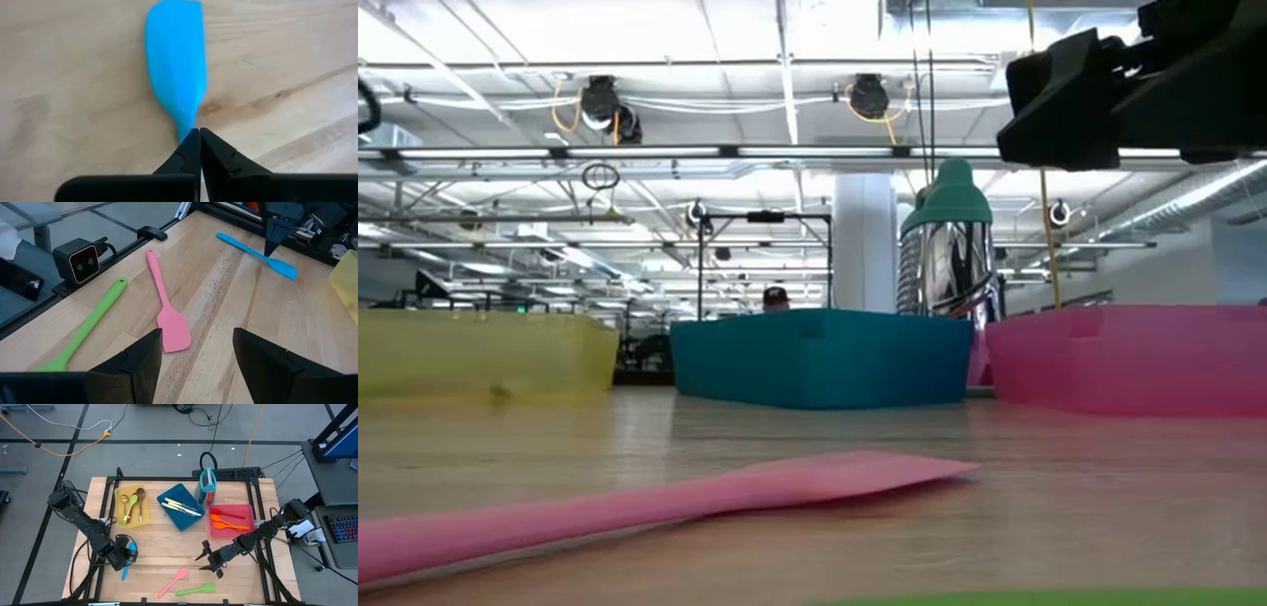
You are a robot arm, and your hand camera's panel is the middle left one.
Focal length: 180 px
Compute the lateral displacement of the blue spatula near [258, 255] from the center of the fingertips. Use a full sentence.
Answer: The lateral offset of the blue spatula near [258, 255] from the gripper fingertips is 6.9 inches right.
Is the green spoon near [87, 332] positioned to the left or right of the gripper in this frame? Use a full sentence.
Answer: Relative to my fingers, the green spoon near [87, 332] is on my left.
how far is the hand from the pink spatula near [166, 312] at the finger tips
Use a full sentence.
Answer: The Euclidean distance from the gripper fingertips to the pink spatula near [166, 312] is 5.7 inches.
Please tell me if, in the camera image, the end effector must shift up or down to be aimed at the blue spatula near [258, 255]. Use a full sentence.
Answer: Going by the hand-eye camera, the hand must shift toward the blue spatula near [258, 255] up.
